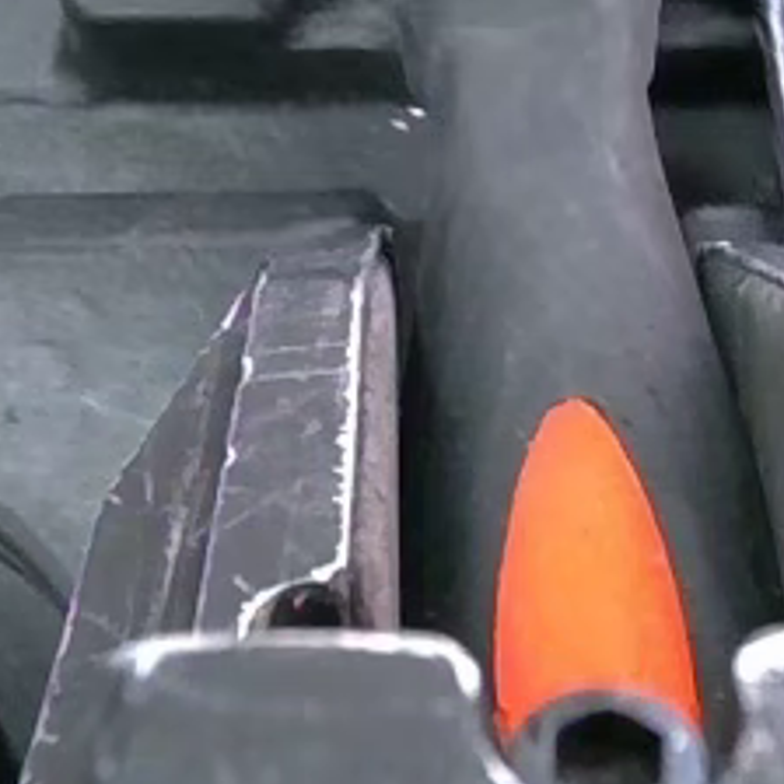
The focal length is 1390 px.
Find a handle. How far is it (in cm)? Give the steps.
Location: (554, 292)
Opposite edges: (417, 322), (699, 290)
Size in pixels = √((699 − 417)² + (322 − 290)²) = 284 px
Real size ≈ 1.9 cm
Depth = focal length × real size ÷ size in pixels = 1390 × 1.9 ÷ 284 = 9.3 cm
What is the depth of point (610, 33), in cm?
9.6
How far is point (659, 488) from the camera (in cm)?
8.0
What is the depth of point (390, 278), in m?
0.095
